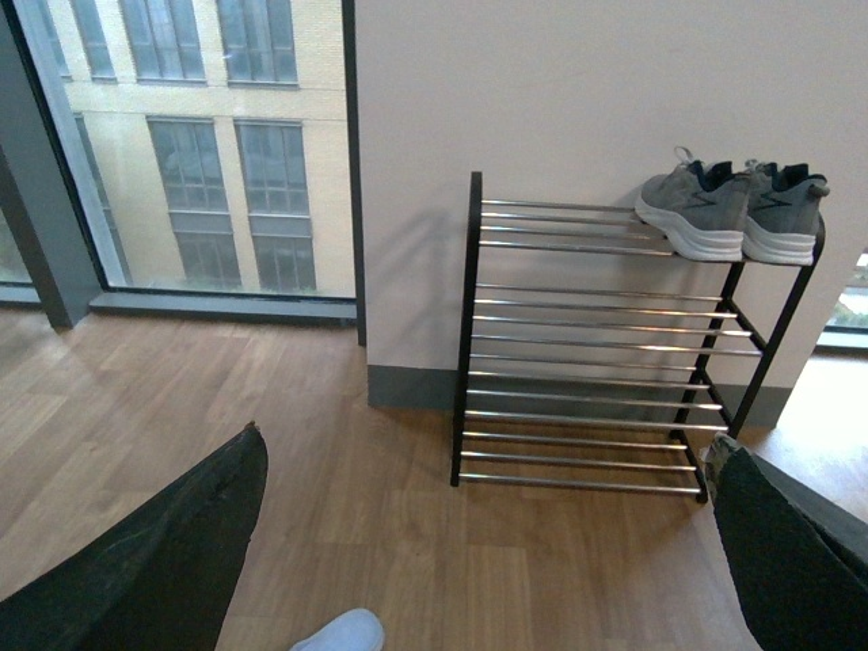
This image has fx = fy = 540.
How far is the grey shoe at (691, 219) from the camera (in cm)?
70.8
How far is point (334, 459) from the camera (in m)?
1.031
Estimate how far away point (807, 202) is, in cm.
64.6
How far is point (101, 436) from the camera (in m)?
1.112
